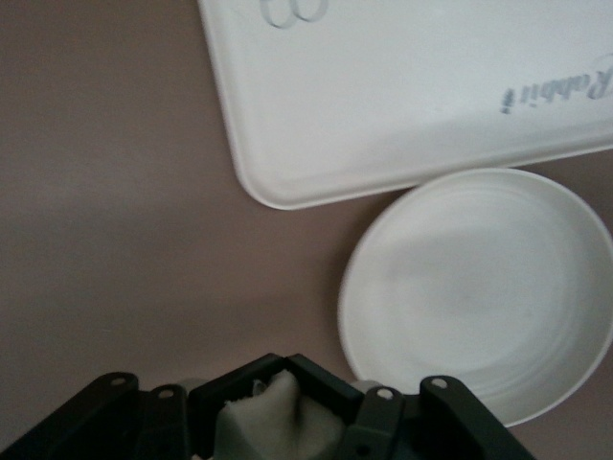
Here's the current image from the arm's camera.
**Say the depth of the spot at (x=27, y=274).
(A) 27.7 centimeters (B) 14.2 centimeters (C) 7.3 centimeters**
A

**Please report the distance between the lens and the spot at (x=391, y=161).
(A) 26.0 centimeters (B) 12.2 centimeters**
A

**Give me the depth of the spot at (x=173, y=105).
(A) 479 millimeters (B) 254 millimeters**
B

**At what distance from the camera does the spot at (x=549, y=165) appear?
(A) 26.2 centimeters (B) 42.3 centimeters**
A

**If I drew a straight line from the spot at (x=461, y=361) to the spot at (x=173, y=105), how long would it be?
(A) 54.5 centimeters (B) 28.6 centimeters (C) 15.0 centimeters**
B

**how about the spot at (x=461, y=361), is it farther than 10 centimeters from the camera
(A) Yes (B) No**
A

